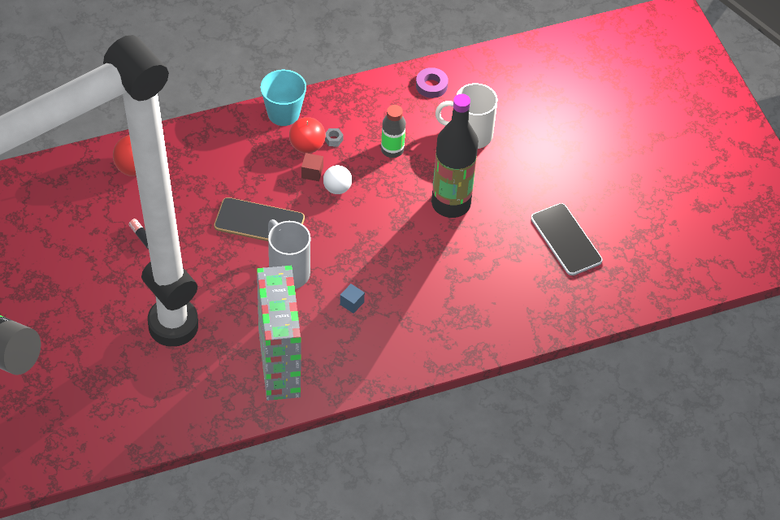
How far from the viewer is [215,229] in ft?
12.30

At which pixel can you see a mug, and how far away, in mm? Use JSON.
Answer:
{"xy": [290, 249], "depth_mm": 3698}

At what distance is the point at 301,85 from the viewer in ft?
12.72

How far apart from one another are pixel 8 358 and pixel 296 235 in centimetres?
75.4

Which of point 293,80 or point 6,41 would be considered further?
point 6,41

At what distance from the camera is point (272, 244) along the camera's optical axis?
365.2 cm

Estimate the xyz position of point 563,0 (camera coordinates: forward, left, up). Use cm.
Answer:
(511.7, -44.6, 66.7)

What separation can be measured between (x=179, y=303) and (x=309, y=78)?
153.3 cm

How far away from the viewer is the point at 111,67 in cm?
299.8

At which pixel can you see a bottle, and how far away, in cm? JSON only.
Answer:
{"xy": [455, 162], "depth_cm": 365.2}

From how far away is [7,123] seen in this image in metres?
3.01

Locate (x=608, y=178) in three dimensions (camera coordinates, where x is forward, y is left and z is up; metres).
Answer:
(3.859, -0.423, 0.158)

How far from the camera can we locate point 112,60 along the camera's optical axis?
9.838 ft

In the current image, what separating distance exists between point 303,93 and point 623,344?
3.564 ft

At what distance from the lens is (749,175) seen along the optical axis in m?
3.88

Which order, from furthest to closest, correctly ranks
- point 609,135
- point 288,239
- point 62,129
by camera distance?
point 62,129 → point 609,135 → point 288,239

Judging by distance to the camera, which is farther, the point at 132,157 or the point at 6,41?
the point at 6,41

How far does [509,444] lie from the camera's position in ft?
14.24

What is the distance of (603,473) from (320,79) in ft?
4.17
